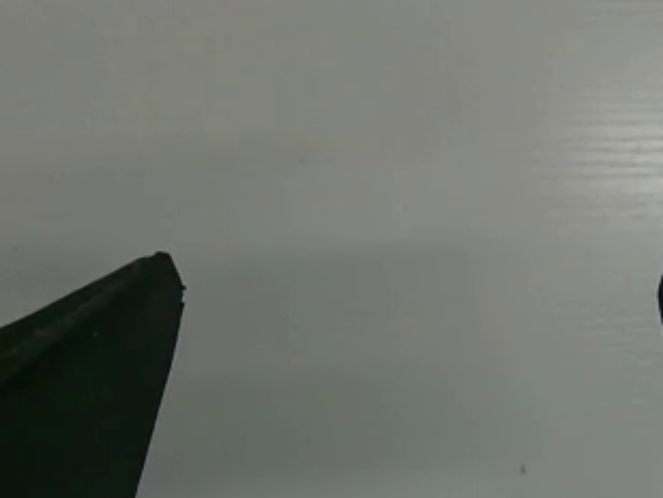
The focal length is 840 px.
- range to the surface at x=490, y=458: 297 mm.
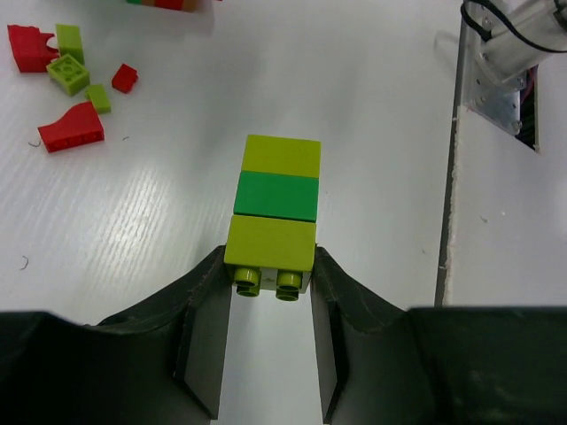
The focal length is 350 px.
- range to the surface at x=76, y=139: 203 mm.
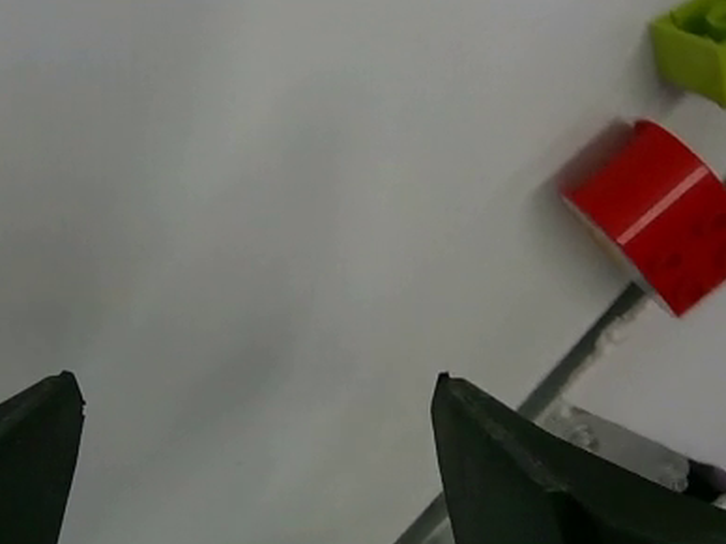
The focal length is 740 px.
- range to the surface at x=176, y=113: 199 mm.
